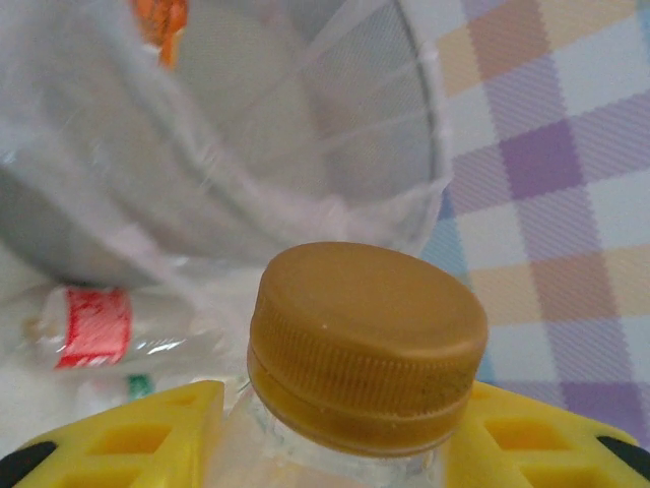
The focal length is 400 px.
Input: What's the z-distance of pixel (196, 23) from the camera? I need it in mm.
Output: Looks like 327 millimeters.
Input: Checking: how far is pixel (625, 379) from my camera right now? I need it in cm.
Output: The depth is 51.2 centimeters.
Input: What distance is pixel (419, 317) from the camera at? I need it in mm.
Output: I'd estimate 62 millimeters.
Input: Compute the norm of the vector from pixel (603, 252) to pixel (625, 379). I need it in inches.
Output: I get 6.6 inches.
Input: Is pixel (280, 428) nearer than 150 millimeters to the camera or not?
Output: yes
